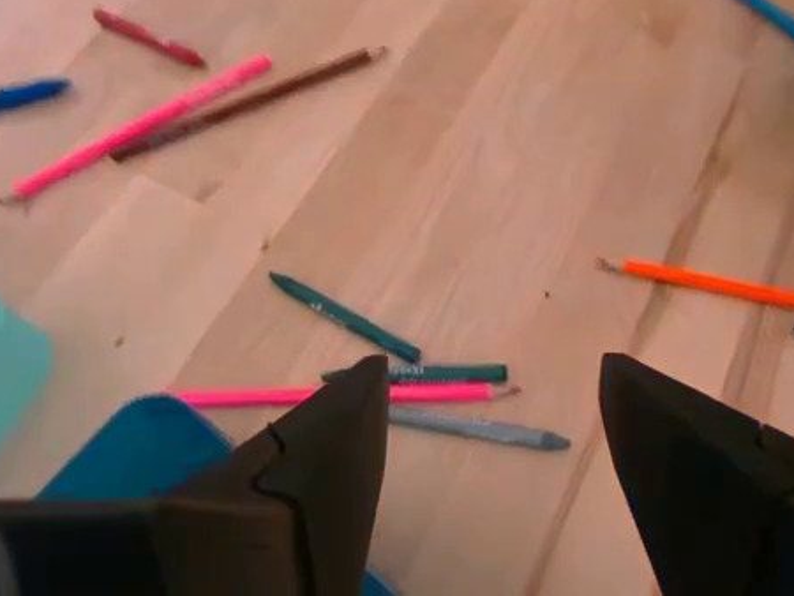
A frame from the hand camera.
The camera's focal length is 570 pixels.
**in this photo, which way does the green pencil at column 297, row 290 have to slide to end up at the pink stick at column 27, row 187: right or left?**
left

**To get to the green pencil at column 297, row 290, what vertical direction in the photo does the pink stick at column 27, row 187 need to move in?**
down

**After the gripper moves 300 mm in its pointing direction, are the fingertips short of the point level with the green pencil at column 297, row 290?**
no

